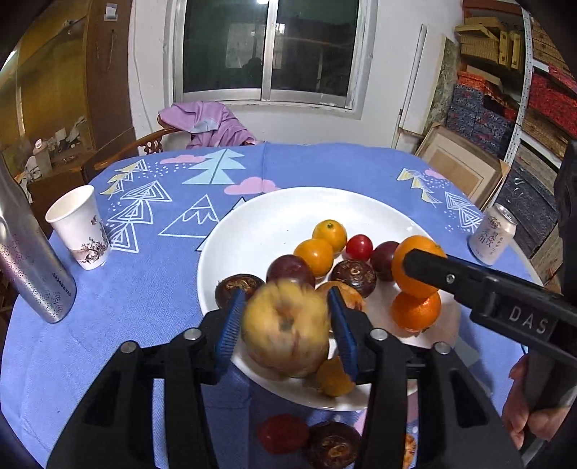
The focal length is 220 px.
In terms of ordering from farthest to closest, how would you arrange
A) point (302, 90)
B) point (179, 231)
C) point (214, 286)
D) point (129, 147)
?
1. point (302, 90)
2. point (129, 147)
3. point (179, 231)
4. point (214, 286)

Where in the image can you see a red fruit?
[283,433]

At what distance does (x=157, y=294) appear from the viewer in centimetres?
18.7

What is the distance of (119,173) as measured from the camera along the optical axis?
1.166ft

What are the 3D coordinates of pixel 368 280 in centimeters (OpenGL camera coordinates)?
(7.5, -3.8, -18.7)

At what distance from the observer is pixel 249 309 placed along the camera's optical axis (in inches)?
4.65

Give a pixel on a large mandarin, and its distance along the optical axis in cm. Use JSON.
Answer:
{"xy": [409, 276], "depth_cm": 12.5}

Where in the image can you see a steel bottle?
(32, 263)

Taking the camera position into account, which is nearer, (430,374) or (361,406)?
(430,374)

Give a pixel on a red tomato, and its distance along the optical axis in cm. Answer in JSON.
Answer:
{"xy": [360, 247], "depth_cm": 21.4}

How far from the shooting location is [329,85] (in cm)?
113.9

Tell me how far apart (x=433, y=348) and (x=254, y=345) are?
87 mm

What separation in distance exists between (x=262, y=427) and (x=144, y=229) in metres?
0.26

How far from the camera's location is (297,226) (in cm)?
26.6

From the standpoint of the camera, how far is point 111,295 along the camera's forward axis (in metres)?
0.17

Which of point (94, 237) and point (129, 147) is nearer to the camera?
point (94, 237)

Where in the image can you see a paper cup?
(81, 231)

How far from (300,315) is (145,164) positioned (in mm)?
452

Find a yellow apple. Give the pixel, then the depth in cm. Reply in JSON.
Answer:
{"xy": [287, 325], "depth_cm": 10.6}

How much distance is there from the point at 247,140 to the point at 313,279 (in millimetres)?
712

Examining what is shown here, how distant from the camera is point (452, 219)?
334 mm

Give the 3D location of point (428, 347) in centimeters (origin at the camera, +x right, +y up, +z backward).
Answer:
(12.6, -9.6, -14.7)

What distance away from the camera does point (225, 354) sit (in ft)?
0.24
